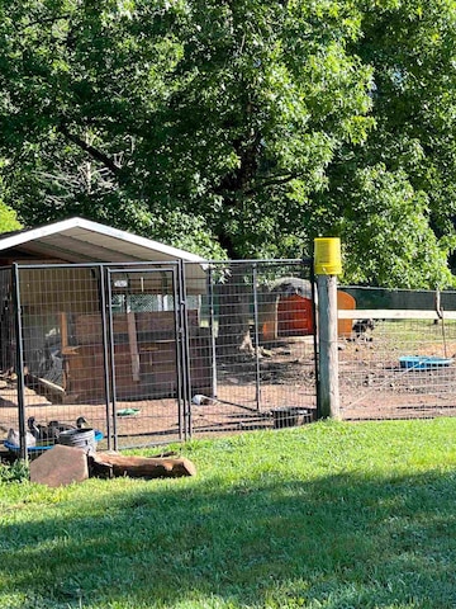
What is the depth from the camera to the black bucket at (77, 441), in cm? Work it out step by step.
Edges: (58, 435), (96, 449)
Actual size across the line of sight ~ 39.6 cm
Size in pixels = sqrt((96 - 58)**2 + (449 - 435)**2) = 40 px
Focal length ~ 810 px
Depth = focal length * actual size / size in pixels = 810 * 39.6 / 40 = 801.9 cm
